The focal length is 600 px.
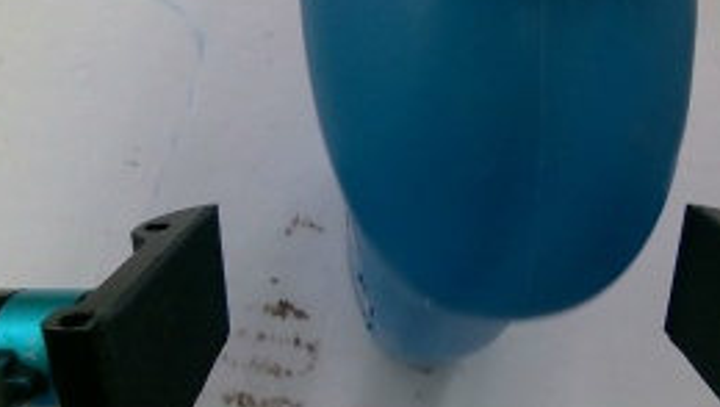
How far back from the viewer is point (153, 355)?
0.081 meters

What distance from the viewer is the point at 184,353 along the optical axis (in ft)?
0.298

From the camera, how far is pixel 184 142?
0.245 metres

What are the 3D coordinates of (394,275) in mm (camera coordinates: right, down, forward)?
(5, 10, 85)

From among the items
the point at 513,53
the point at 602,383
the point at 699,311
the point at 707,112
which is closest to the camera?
the point at 513,53

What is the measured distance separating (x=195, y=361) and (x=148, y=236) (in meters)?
0.021

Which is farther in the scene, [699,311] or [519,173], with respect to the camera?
[699,311]

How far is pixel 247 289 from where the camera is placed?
0.227m

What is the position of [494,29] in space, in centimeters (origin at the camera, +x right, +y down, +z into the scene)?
(1.5, -1.9, 6.6)

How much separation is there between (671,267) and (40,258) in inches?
9.48

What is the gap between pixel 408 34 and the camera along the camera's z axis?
0.226 feet

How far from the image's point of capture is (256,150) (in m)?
0.243

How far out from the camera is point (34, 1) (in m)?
0.266

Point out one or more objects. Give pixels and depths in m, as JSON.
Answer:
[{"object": "bottle", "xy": [502, 131], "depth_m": 0.069}]

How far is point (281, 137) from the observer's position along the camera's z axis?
0.244 meters

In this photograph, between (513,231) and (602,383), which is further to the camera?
(602,383)

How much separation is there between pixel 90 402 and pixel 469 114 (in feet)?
0.183

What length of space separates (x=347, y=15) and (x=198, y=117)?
0.186 meters
